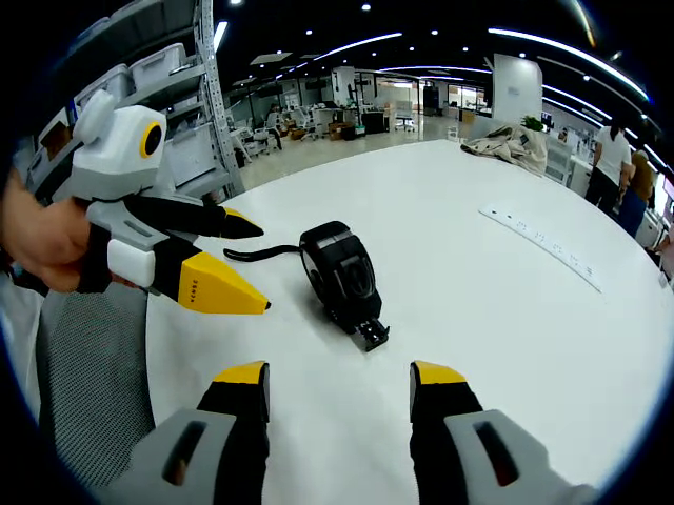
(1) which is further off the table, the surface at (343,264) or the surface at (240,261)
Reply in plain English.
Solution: It's the surface at (343,264).
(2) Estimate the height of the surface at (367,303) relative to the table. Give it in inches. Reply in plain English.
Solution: It's 1.3in up.
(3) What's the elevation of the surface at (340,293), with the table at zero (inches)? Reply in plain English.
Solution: Its height is 2.1in.
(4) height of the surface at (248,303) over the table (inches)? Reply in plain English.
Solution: It's 4.2in up.
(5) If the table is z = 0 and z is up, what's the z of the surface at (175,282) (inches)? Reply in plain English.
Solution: It's 5.2in up.
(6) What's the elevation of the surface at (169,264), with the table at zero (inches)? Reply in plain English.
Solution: It's 5.5in up.
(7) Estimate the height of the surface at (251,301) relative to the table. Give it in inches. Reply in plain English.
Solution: It's 4.3in up.
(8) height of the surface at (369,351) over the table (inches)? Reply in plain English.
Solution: Its height is 0.0in.
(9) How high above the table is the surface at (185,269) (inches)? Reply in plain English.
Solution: Its height is 5.3in.
